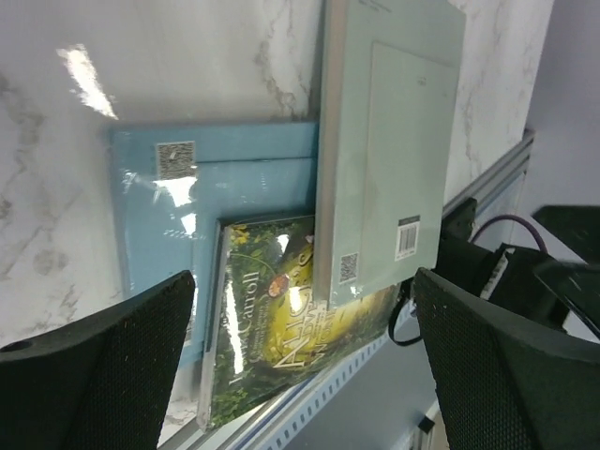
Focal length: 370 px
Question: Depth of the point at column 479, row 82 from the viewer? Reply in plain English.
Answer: Seen from the camera, the point at column 479, row 82 lies at a depth of 0.394 m.

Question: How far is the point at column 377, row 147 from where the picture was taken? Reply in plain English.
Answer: Looking through the camera, the point at column 377, row 147 is about 0.240 m away.

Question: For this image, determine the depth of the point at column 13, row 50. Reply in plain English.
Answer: The range from the camera to the point at column 13, row 50 is 0.131 m.

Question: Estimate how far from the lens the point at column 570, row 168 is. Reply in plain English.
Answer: The camera sees the point at column 570, row 168 at a depth of 0.584 m.

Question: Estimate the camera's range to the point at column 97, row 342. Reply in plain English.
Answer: In this image, the depth of the point at column 97, row 342 is roughly 0.080 m.

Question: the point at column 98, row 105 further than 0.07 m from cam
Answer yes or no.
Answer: yes

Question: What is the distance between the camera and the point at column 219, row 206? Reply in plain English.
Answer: The point at column 219, row 206 sits 0.201 m from the camera.

